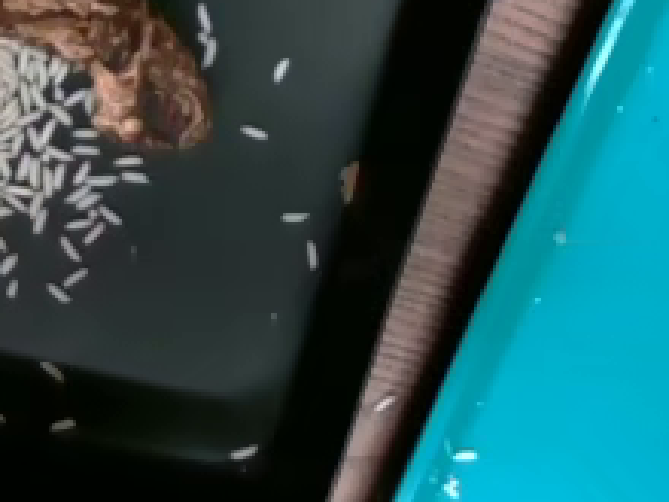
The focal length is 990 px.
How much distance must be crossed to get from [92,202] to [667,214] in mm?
138

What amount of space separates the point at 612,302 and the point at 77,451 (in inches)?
5.47

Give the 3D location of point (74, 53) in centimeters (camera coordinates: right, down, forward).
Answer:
(-5.3, -4.1, 20.3)

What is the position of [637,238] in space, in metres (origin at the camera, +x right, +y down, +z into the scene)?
(0.075, -0.003, 0.241)

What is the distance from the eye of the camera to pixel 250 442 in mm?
255

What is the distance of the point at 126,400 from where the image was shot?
24.9cm

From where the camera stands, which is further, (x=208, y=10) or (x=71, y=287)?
(x=71, y=287)

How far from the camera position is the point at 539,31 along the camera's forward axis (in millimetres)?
225

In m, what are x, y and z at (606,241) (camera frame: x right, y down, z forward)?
(0.067, -0.002, 0.241)

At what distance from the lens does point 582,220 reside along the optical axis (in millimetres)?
239

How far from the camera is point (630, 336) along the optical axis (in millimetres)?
250

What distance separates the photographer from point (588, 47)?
0.23m

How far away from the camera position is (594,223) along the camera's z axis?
0.24 meters

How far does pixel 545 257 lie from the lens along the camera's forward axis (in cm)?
24.1

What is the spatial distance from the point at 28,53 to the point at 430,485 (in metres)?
0.14

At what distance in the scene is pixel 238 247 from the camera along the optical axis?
0.24 m

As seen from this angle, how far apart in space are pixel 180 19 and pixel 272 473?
113 mm

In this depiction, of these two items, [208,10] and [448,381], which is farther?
[448,381]

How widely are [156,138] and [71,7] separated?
0.109 feet
